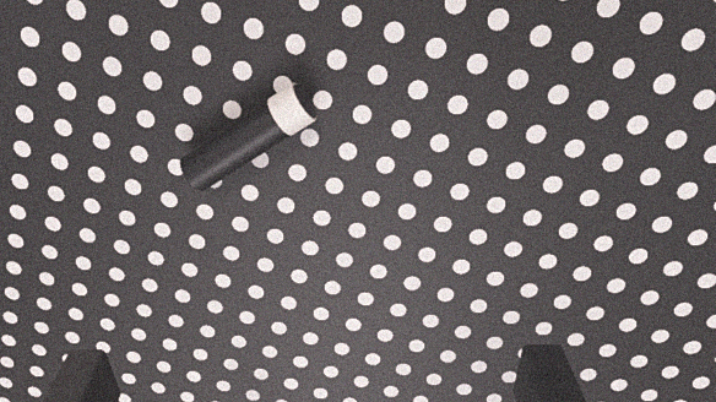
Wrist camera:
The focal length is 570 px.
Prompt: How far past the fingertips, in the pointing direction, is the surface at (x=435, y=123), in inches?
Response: 3.1

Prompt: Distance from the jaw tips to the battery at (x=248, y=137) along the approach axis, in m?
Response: 0.070

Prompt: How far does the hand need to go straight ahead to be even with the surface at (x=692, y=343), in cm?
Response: 6.3

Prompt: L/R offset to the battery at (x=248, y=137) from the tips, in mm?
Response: left by 24

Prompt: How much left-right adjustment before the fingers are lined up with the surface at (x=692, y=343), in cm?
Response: right by 15.0

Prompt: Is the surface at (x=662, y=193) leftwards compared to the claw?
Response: Nope.

